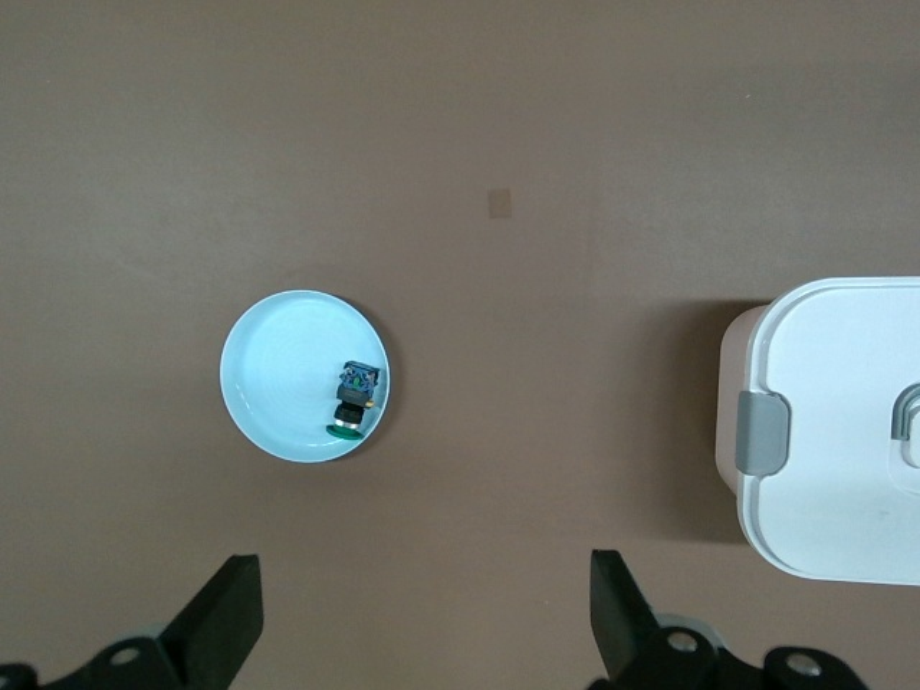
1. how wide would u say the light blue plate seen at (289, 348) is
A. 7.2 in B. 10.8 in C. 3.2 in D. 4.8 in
A
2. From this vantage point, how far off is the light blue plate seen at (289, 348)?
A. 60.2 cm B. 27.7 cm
A
